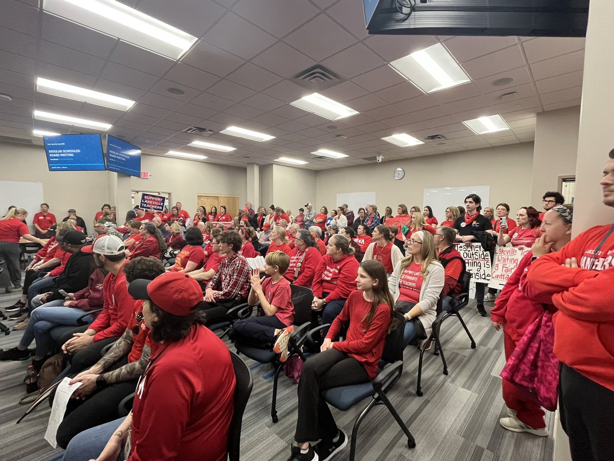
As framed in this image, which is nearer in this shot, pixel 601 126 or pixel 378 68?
pixel 601 126

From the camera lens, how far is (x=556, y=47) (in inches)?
125

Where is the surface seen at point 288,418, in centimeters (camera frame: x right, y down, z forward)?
(-14, 142, 197)

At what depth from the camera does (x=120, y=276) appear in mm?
2018

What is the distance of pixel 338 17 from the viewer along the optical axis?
8.99 feet

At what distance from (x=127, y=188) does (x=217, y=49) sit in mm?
7384

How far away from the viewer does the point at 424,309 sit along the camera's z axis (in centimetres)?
234

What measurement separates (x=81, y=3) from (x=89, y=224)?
850cm

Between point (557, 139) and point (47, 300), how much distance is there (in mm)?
8477

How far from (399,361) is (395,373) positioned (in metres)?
0.08

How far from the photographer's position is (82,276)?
2715 mm

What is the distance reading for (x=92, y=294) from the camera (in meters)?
2.46

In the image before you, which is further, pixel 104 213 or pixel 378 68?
pixel 104 213

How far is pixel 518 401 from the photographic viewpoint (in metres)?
1.79

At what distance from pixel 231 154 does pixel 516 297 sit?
31.0 feet

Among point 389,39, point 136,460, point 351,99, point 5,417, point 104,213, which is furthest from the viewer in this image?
point 104,213

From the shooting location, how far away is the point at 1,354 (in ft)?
8.46

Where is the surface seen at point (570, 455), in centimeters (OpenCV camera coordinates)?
(121, 103, 120)

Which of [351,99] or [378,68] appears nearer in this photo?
[378,68]

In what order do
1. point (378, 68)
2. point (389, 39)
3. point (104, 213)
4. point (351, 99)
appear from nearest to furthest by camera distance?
point (389, 39)
point (378, 68)
point (351, 99)
point (104, 213)

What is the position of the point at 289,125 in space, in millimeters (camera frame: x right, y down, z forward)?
(-412, -2528, 6270)

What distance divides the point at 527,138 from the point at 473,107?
140 inches

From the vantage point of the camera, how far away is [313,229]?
4641 millimetres
